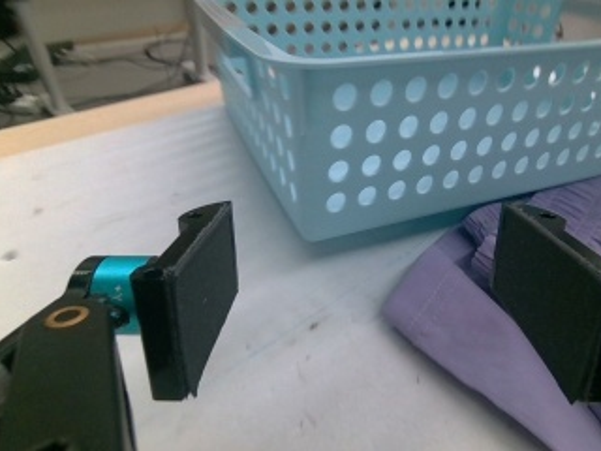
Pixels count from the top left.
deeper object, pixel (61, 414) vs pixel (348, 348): Pixel (348, 348)
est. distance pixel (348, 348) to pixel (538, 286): 10.1 centimetres
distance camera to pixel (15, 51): 183.1 centimetres
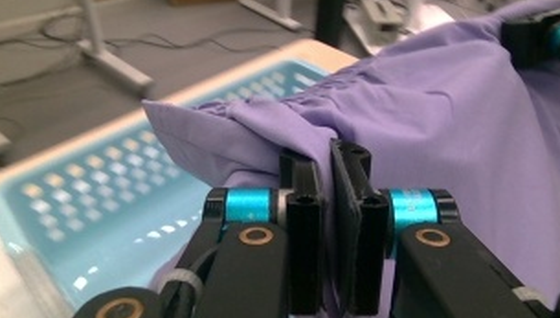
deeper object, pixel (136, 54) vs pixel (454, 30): Pixel (136, 54)
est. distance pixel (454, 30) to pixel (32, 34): 230.9 centimetres
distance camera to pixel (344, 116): 13.4 centimetres
